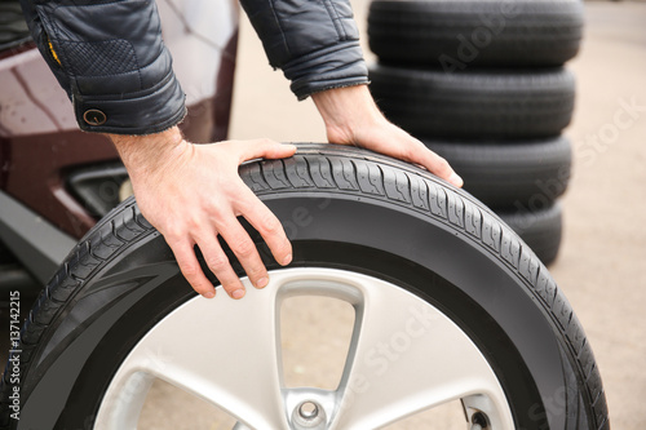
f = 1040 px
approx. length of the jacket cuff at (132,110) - 0.116 m
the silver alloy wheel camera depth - 1.171 m
